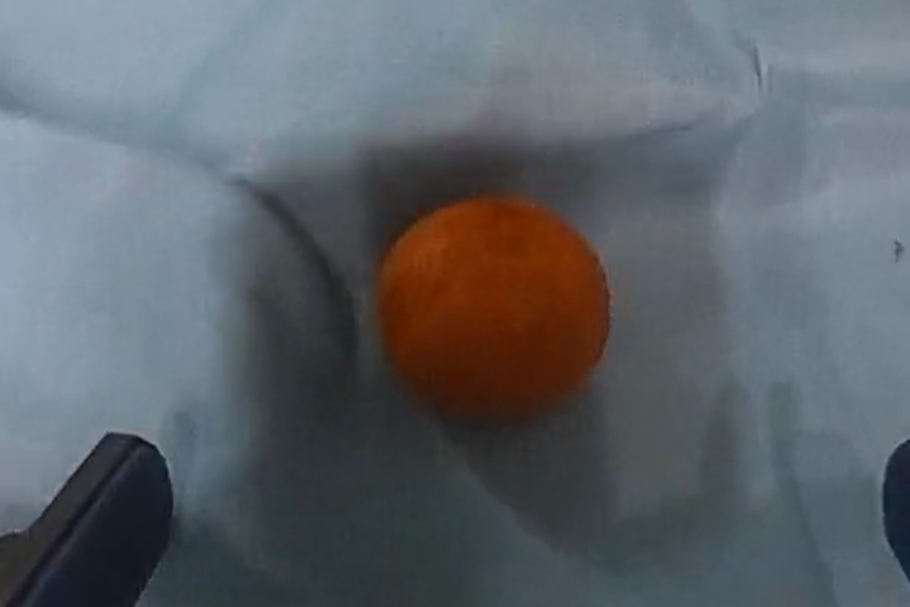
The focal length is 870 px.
The camera is separated from the orange fruit at 494,297 by 5.6 inches.
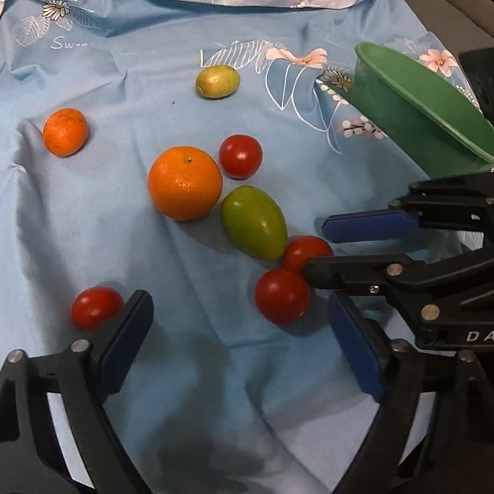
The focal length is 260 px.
The camera is separated from the red tomato at 239,153 by 6.6 inches.
